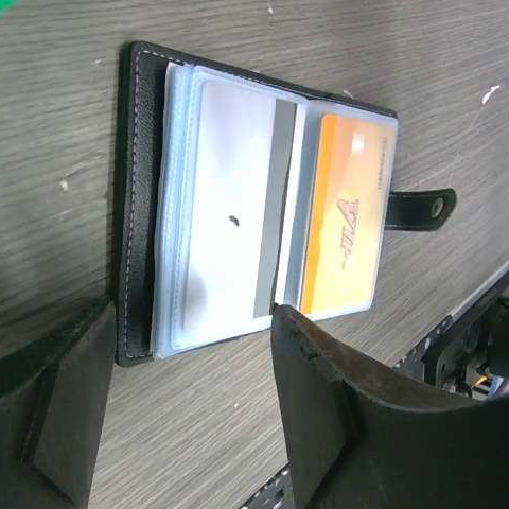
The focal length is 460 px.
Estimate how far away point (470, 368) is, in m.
0.351
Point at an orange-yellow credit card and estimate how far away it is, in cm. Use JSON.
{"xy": [356, 145], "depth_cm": 20.2}
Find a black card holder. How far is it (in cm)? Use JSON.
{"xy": [419, 211], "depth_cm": 22.8}
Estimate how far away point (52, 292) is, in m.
0.139
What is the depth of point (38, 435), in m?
0.078
